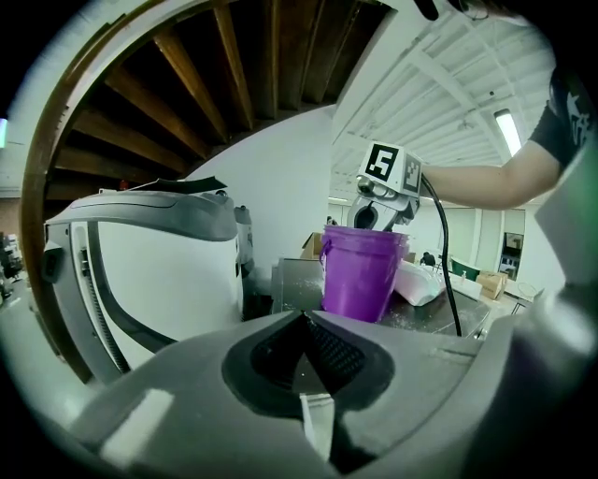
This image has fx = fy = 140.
From the lens, the spot at (352, 306) is about 221 millimetres away.
The vector from the bucket at (360, 275) to the spot at (304, 284) has a length of 197 millimetres.
The spot at (285, 134) is at a depth of 1300 millimetres.
Looking at the bucket at (360, 275) and the spot at (304, 284), the camera sits closer to the bucket at (360, 275).
